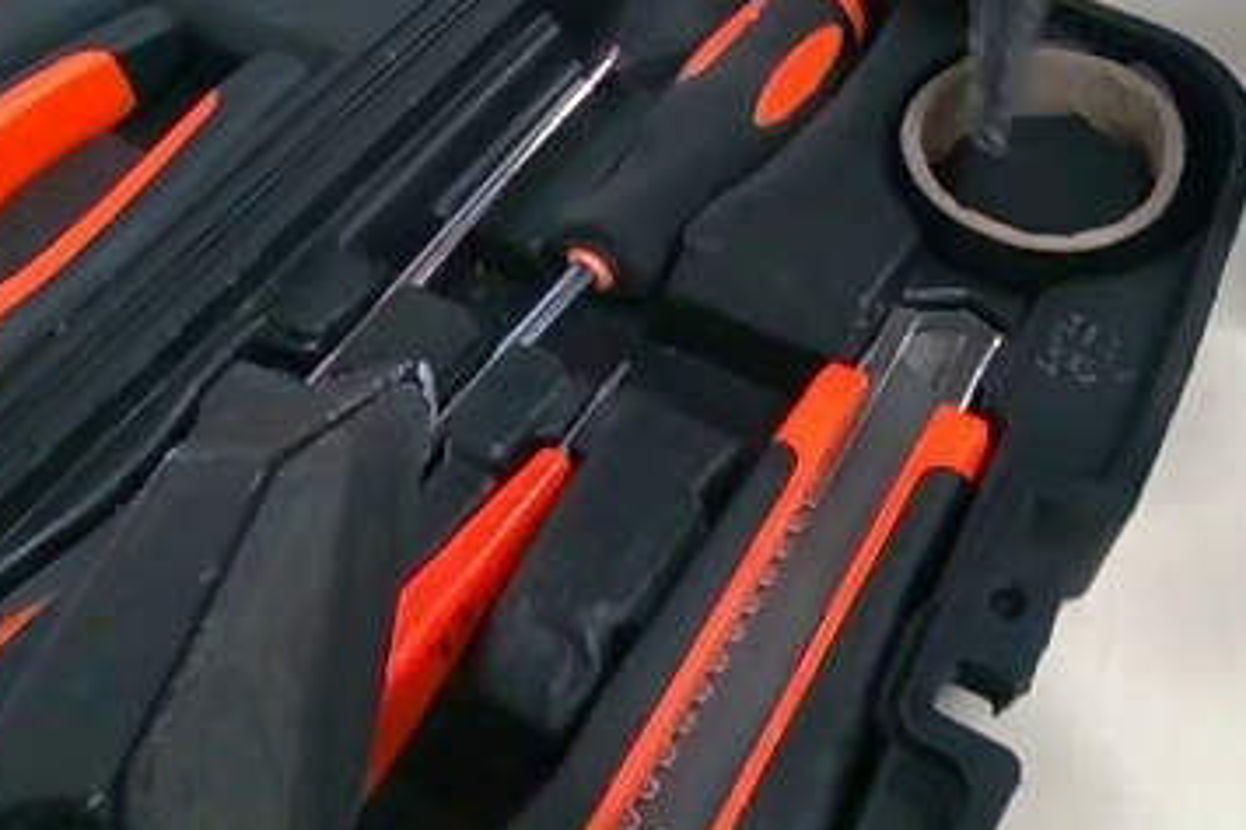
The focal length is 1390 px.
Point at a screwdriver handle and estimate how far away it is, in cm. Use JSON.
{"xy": [761, 75], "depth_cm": 25.3}
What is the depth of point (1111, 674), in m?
0.199
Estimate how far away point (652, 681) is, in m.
0.182
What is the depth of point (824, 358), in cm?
21.6
